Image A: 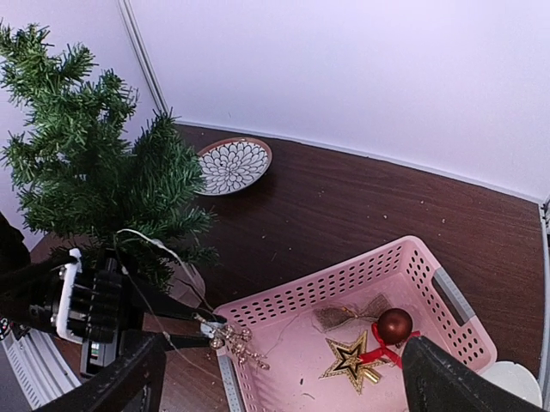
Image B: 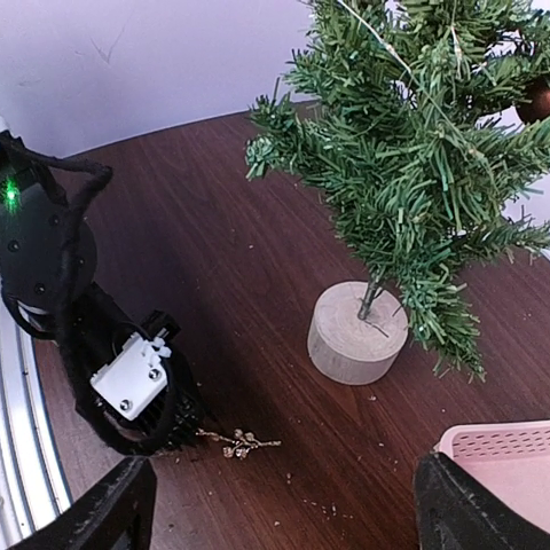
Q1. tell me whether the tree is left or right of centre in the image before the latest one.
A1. left

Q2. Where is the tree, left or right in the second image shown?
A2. right

